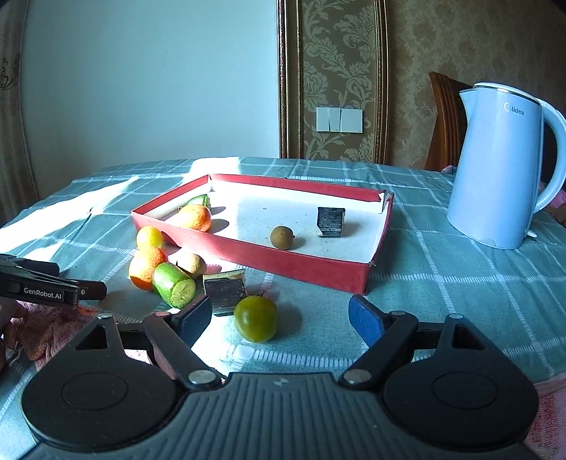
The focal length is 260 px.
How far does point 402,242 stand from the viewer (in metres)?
0.308

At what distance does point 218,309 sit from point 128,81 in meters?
1.034

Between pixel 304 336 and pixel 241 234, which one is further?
pixel 241 234

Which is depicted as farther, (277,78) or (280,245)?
(277,78)

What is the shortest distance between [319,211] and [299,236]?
1.62 inches

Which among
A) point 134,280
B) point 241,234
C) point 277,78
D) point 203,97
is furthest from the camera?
point 203,97

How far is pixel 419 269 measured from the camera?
256 mm

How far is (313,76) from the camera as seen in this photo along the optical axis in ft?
2.589

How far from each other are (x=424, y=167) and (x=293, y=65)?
0.707 metres

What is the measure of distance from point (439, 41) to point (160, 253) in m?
1.301

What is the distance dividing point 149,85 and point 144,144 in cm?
24.1

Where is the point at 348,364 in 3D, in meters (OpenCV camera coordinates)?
(0.048, 0.092, 0.167)

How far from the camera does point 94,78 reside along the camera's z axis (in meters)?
0.749

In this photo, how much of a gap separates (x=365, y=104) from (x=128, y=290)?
0.935 metres

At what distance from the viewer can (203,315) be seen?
11.6 cm

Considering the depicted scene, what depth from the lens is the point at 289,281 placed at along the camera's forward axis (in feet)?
0.829

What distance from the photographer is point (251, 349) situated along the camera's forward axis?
0.182m

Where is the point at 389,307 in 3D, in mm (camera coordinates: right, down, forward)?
(97, 64, 215)

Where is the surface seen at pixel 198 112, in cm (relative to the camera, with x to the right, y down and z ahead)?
(-29.9, -44.7, 86.4)

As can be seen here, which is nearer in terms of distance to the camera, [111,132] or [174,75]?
[174,75]

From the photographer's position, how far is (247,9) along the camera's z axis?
26.77 inches

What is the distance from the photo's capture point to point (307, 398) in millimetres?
49

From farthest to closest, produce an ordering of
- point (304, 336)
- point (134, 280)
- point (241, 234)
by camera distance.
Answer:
1. point (241, 234)
2. point (134, 280)
3. point (304, 336)
